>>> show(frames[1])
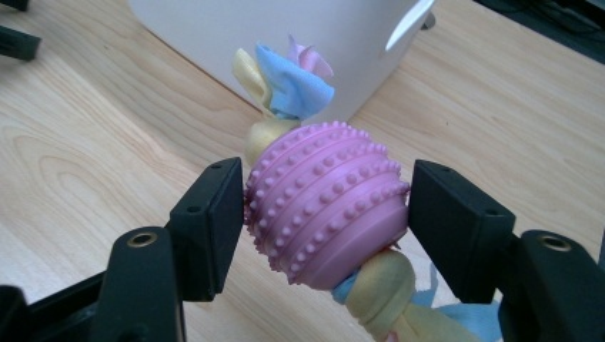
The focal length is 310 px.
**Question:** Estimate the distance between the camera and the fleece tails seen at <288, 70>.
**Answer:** 10.7cm, roughly.

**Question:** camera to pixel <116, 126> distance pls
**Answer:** About 25.6cm from the camera.

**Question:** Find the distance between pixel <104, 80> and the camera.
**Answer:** I'd say 27.6cm.

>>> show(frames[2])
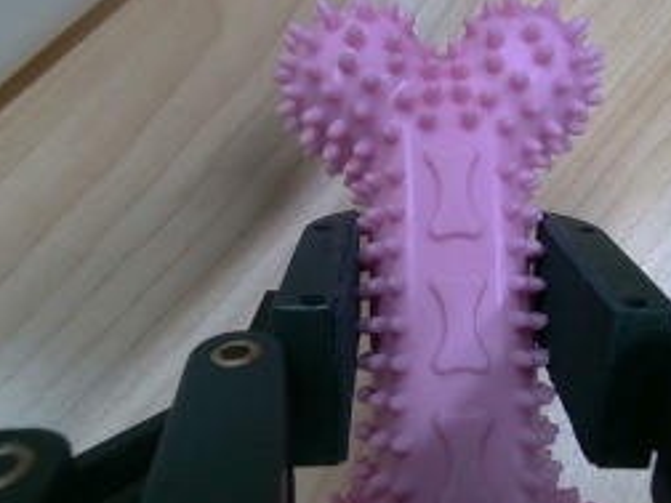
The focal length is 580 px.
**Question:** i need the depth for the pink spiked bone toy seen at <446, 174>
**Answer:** About 8.2cm from the camera.

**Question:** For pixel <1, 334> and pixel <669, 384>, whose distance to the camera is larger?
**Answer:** Pixel <1, 334>, I'd say.

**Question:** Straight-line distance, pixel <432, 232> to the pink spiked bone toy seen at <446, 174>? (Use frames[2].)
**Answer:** ~0.9cm

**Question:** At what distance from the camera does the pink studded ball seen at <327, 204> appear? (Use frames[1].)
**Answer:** 8.7cm or so.

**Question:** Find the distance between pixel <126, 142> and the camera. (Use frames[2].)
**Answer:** 15.5cm, roughly.

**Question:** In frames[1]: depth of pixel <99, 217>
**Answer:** 22.0cm, roughly.

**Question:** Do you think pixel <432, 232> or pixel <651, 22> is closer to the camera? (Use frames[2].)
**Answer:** Pixel <432, 232>, by the look of it.

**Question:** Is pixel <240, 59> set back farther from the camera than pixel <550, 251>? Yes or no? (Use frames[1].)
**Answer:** yes

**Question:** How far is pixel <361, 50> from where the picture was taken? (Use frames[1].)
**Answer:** I'd estimate 18.5cm.

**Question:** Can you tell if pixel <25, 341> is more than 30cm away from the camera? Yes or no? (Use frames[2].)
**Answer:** no

